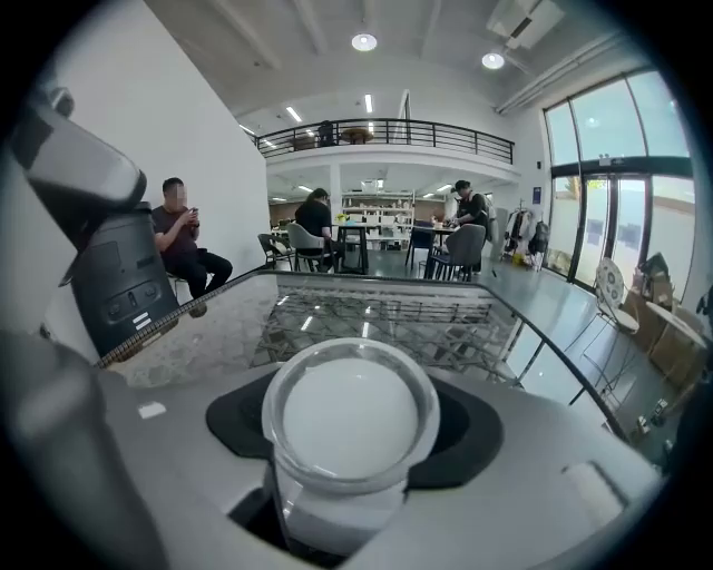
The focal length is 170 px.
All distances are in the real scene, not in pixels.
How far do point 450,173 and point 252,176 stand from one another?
4.50m

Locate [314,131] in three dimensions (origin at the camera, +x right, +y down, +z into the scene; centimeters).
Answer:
(-99.5, -376.0, 323.2)

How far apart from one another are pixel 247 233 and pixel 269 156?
122.51 inches

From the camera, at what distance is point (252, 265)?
7.310 ft

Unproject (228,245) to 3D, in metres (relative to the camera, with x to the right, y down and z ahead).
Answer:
(-1.554, -0.475, 1.755)

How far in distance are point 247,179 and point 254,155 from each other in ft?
1.60

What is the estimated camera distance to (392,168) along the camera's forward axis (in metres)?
3.77

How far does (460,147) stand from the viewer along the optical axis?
3.08 m

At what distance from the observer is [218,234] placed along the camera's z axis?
158.3 centimetres

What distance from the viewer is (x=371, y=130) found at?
127.10 inches

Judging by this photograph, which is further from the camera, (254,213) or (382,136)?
(382,136)

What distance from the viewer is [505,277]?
2260 millimetres

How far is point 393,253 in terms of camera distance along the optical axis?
383.9 centimetres

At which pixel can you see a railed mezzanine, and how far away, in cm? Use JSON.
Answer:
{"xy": [378, 134], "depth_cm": 329.8}

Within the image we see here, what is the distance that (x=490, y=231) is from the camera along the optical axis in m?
1.93

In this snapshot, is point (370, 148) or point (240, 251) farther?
point (370, 148)

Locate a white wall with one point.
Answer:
[166, 100]

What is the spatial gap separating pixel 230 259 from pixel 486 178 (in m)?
5.91
